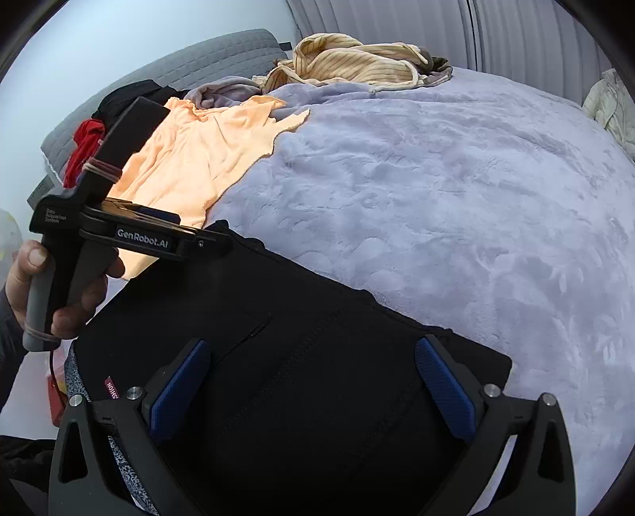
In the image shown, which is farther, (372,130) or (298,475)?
(372,130)

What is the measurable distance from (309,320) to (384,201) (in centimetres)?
14.3

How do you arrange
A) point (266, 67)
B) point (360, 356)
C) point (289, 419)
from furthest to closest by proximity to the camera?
point (266, 67) → point (360, 356) → point (289, 419)

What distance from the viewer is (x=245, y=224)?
25.2 centimetres

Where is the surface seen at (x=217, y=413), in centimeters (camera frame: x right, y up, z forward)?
(-4.7, -7.2, 10.1)

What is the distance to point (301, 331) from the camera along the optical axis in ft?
0.443

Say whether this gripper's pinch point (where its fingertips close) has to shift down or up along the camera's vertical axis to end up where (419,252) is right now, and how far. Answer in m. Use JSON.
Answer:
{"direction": "up", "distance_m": 0.049}

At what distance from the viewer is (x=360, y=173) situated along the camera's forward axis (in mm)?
266

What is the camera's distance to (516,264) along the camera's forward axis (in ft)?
0.438

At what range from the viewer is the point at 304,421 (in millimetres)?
98

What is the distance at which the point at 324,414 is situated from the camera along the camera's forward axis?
0.100 meters

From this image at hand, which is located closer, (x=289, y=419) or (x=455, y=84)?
(x=289, y=419)

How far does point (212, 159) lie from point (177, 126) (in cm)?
30.9

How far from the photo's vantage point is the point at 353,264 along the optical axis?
0.592 feet

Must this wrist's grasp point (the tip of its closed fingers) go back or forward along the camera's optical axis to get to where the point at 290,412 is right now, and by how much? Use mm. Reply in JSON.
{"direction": "back", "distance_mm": 27}

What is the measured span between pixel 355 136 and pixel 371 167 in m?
0.100

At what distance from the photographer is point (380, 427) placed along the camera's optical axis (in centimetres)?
9.1

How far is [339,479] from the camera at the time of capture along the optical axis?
0.076m

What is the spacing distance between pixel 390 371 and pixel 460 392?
4.7cm

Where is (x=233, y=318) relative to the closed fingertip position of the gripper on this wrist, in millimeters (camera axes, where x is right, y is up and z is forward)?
(-50, 6, 18)

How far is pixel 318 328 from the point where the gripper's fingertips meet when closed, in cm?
0.7

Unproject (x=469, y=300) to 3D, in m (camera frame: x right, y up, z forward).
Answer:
(0.101, -0.019, 0.132)

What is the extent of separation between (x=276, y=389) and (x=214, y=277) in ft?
0.329

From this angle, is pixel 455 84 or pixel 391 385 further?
pixel 455 84

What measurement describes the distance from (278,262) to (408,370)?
0.375 feet

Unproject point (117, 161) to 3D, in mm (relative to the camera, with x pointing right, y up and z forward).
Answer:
(-127, 71, 110)

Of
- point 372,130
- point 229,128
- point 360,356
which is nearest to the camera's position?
point 360,356
